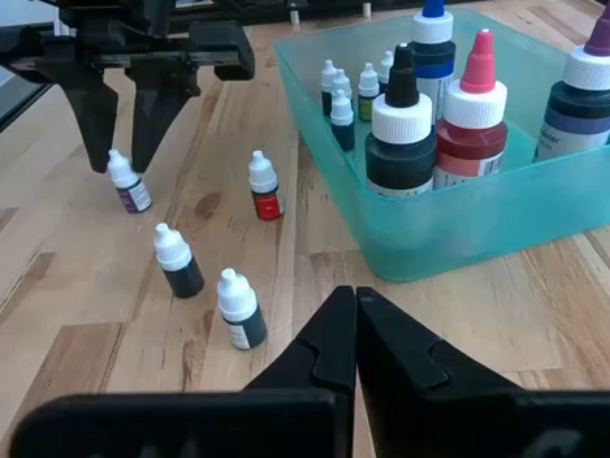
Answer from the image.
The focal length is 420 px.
> Report the depth value at the teal tub at (598, 190).
22.3 centimetres.
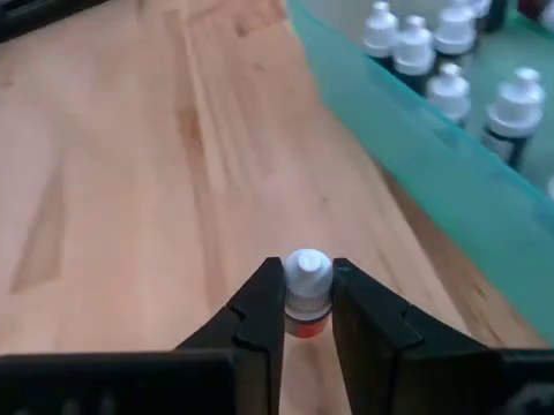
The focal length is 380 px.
> Report the depth value at the spot at pixel (427, 227).
17.0 centimetres.
